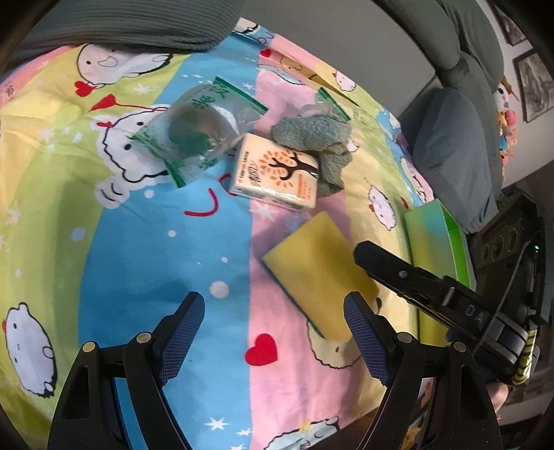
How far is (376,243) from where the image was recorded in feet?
0.824

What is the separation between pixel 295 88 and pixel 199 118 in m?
0.282

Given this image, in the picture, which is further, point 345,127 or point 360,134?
point 360,134

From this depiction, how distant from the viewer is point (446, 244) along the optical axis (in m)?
0.235

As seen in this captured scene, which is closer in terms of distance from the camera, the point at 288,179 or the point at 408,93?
the point at 288,179

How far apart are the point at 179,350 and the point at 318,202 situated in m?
0.189

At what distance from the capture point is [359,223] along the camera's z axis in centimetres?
24.5

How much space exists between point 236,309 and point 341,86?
55.5 cm

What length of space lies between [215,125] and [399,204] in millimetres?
336

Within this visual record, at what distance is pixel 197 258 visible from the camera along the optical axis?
0.140m

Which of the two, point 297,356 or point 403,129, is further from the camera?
point 403,129

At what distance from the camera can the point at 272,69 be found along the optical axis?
331mm

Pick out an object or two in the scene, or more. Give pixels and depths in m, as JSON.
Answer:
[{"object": "green box", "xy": [440, 249], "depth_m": 0.245}]

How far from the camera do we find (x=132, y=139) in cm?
12.0

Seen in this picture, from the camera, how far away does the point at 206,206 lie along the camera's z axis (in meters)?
0.158

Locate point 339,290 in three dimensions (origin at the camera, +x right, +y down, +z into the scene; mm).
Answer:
(50, 41, 153)

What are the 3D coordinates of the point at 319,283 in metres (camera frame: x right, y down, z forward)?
(0.033, 0.034, 0.152)

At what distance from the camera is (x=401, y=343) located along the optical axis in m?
0.067
